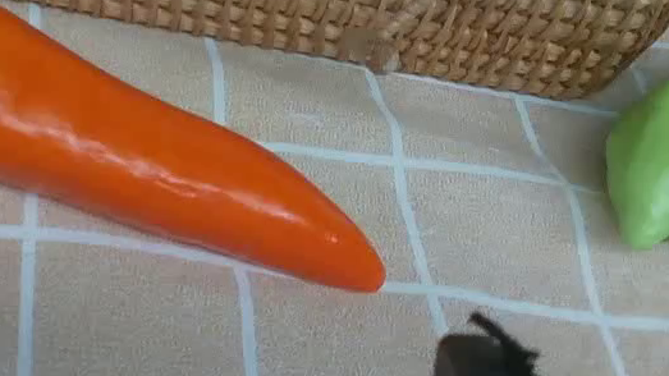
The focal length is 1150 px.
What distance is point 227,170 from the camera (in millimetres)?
245

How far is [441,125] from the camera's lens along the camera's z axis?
317mm

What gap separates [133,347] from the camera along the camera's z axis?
0.23 m

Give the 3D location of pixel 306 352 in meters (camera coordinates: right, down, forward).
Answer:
(-0.006, 0.035, 0.247)

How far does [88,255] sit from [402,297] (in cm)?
7.4

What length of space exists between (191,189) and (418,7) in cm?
9.5

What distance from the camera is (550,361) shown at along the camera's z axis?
0.905 feet

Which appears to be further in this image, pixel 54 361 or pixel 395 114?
pixel 395 114

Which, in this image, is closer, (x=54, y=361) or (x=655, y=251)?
(x=54, y=361)

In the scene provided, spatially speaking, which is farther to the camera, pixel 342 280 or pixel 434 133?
pixel 434 133

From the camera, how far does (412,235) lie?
0.932ft

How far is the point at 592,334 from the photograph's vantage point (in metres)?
0.29

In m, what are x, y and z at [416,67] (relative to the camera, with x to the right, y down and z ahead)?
(0.022, -0.034, 0.325)

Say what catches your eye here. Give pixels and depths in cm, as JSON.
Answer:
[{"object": "carrot", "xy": [59, 110], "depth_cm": 22.9}]

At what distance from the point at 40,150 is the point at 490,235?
0.394 feet

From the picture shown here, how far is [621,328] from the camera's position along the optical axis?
11.55 inches

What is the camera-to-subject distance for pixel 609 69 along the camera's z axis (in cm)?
34.3
